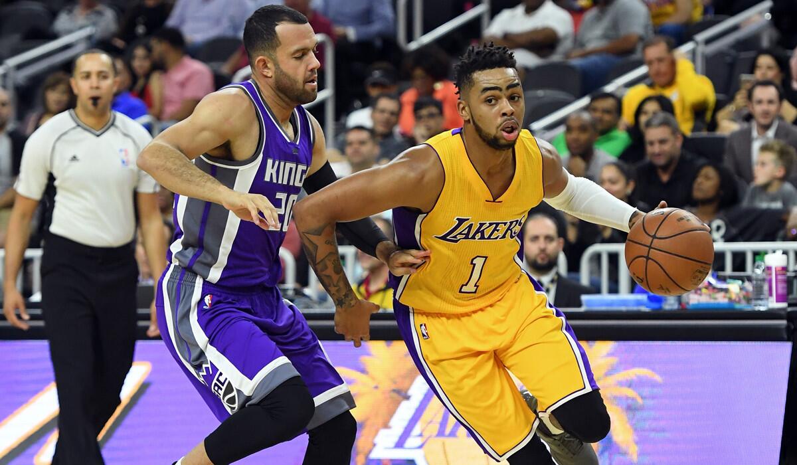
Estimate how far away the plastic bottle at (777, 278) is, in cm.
1018.0
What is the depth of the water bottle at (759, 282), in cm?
1038.3
